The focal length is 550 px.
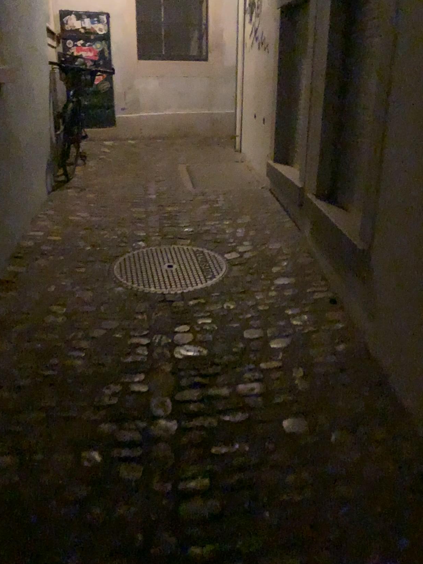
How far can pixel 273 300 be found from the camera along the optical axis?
9.36 ft

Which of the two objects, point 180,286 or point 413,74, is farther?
point 180,286

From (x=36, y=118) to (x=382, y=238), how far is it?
2.84 metres

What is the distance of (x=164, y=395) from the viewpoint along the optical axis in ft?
6.91

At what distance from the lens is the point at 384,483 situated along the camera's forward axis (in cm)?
166

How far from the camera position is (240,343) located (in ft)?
8.06

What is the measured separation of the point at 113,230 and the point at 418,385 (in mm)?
2541

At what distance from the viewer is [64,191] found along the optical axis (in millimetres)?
4579

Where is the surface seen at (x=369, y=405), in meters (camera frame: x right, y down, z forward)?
(0.58, 0.46, 2.01)

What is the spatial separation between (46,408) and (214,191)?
120 inches

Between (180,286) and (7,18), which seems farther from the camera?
(7,18)

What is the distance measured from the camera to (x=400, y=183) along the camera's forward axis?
78.2 inches

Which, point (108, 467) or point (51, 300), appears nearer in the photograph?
point (108, 467)

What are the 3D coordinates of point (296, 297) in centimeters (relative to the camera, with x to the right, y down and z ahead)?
(45, 8, 286)

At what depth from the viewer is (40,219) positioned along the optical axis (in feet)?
12.7

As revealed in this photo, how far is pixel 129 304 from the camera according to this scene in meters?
2.82

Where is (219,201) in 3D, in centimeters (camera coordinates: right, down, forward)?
(7, -65, 446)

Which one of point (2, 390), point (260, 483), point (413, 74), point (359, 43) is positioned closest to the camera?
point (260, 483)

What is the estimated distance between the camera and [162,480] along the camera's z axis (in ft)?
5.54

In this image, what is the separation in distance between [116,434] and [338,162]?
206 cm

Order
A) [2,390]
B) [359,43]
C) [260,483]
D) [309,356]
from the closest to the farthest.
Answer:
[260,483] → [2,390] → [309,356] → [359,43]

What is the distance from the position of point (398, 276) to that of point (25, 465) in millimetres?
1437

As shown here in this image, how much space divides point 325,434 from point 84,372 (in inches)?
39.1
